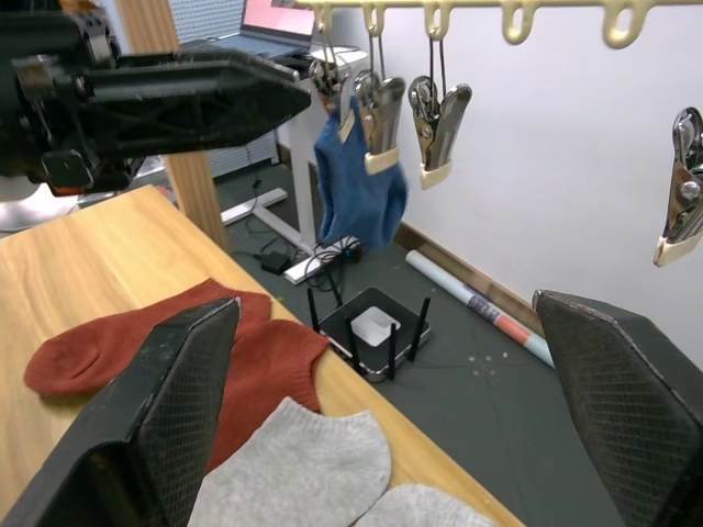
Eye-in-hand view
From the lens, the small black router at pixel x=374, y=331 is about 110 cm away.
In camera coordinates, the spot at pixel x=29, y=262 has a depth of 46 cm.
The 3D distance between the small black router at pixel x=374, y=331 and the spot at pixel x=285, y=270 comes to 38 cm.
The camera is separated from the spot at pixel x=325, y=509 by 26 cm.
